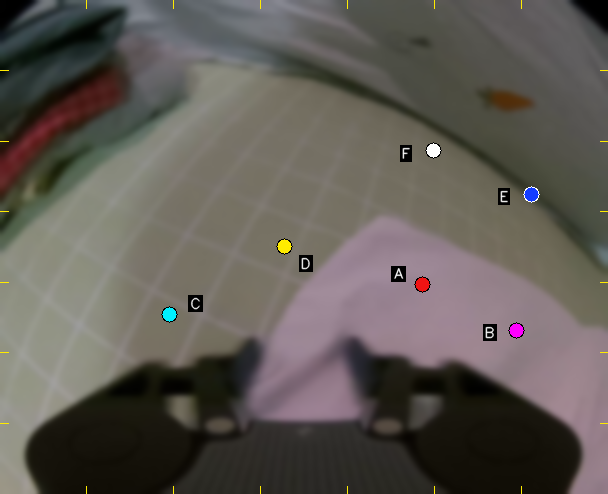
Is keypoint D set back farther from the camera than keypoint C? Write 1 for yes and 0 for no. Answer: 1
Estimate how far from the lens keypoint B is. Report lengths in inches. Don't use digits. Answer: seven inches
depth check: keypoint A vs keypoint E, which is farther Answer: keypoint E
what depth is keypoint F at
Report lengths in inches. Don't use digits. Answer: eleven inches
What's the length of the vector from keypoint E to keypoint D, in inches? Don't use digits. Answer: fifteen inches
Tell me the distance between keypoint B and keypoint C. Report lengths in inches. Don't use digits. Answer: ten inches
